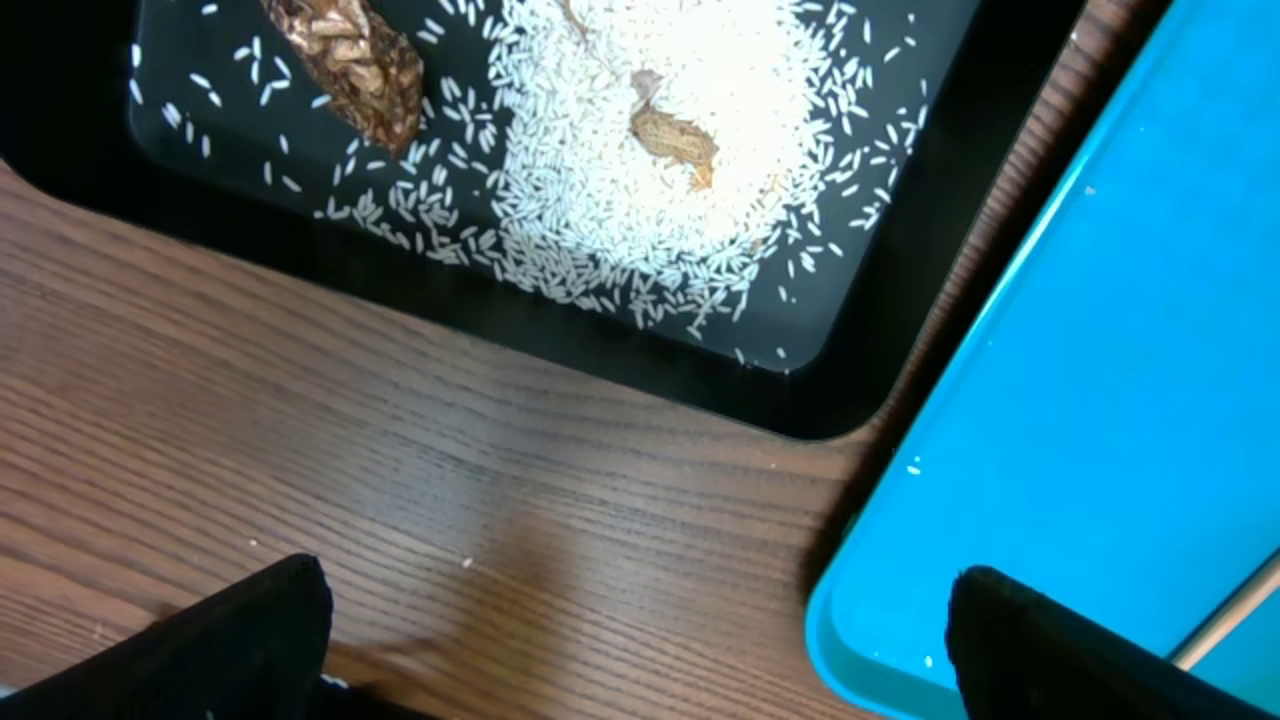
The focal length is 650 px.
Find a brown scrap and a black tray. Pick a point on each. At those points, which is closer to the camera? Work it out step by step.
Brown scrap: pixel (673, 139), depth ≈ 20.6 cm
Black tray: pixel (811, 397), depth ≈ 23.1 cm
Depths: 20.6 < 23.1
Answer: brown scrap
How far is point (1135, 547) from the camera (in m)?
0.272
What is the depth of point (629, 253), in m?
0.225
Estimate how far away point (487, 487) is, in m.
0.255
